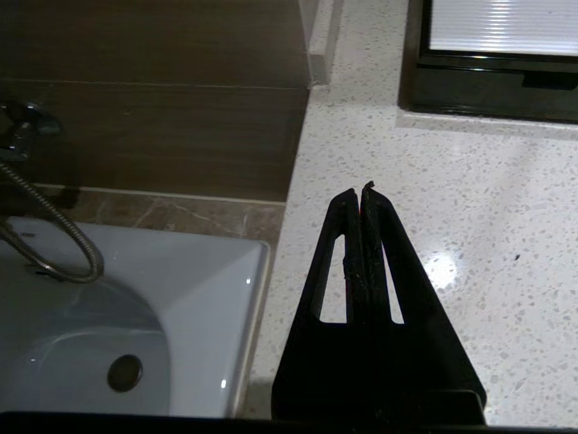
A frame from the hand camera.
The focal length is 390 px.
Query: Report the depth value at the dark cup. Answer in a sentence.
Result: I can't tell, because I don't see any dark cup.
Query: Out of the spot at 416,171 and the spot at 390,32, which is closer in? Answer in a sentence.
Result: Comparing the spot at 416,171 with the spot at 390,32, the nearer to the camera is the spot at 416,171.
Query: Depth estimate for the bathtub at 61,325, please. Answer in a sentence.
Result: The range from the camera to the bathtub at 61,325 is 717 millimetres.
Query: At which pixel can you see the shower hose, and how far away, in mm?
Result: 38,196, 475 millimetres
